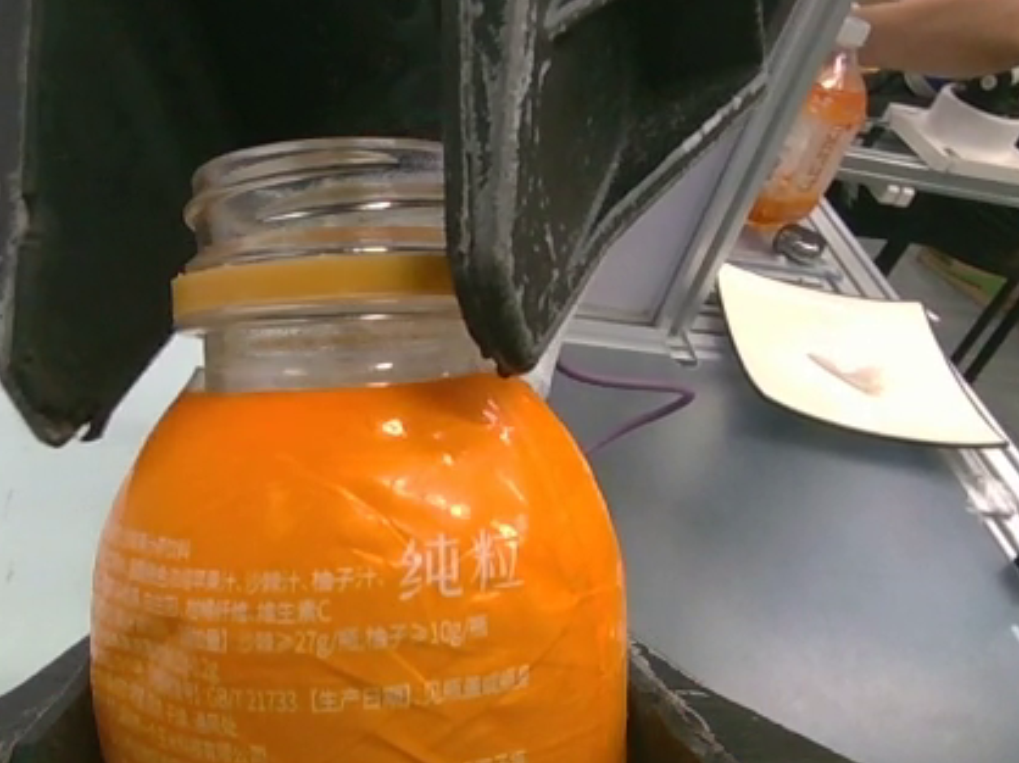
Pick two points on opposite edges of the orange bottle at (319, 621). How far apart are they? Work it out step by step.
Physical size ~ 6.1 cm
Opposite edges: (93, 621), (625, 621)
Size in pixels = 625 - 93 = 532 px
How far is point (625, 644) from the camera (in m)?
0.114
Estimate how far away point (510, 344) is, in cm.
9.8
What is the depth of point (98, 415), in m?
0.132
